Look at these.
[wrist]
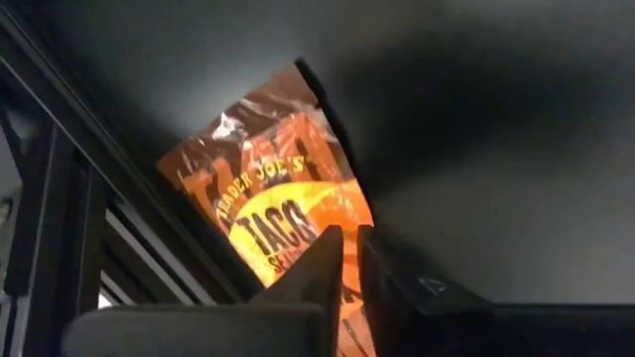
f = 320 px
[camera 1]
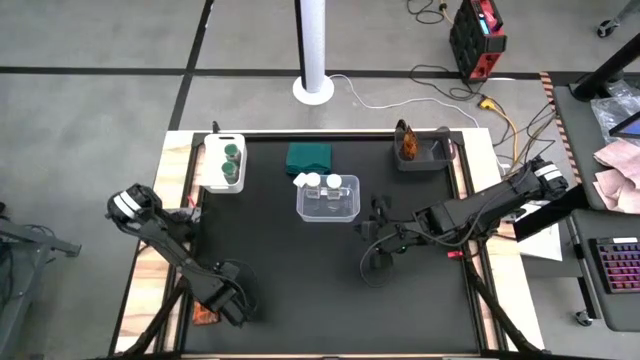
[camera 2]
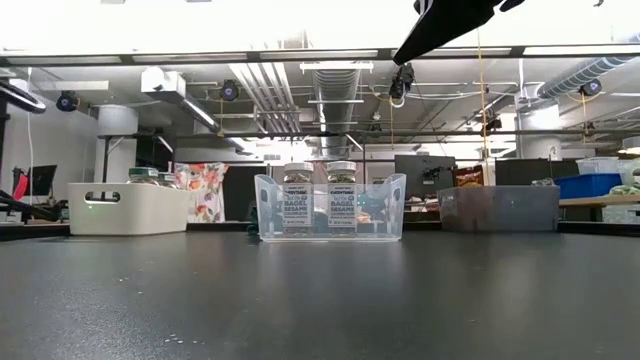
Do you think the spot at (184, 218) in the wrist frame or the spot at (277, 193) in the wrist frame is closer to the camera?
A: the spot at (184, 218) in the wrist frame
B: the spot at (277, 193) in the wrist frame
B
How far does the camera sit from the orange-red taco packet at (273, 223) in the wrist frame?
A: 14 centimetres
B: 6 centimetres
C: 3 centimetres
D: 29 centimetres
A
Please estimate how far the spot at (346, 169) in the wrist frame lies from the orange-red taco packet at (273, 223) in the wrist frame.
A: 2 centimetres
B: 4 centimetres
B
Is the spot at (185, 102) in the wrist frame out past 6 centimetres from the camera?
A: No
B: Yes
B
